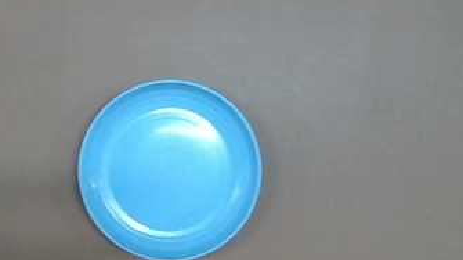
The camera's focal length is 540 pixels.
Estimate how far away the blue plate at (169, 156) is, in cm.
58.5
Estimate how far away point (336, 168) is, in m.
0.607
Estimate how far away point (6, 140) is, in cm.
59.5
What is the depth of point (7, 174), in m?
0.599
